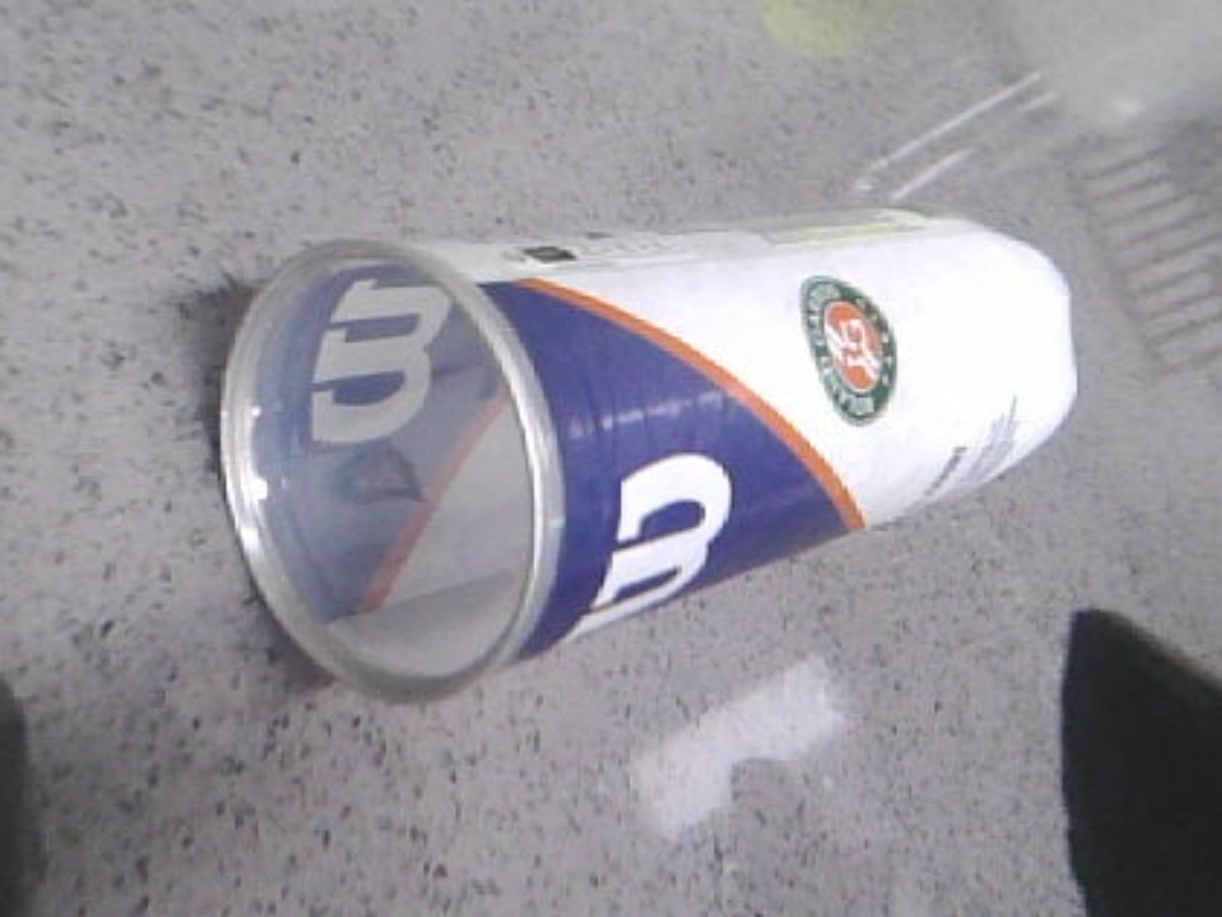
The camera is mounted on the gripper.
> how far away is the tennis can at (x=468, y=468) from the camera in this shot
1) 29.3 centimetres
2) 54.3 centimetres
1
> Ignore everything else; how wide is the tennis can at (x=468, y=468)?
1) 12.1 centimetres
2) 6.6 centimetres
2
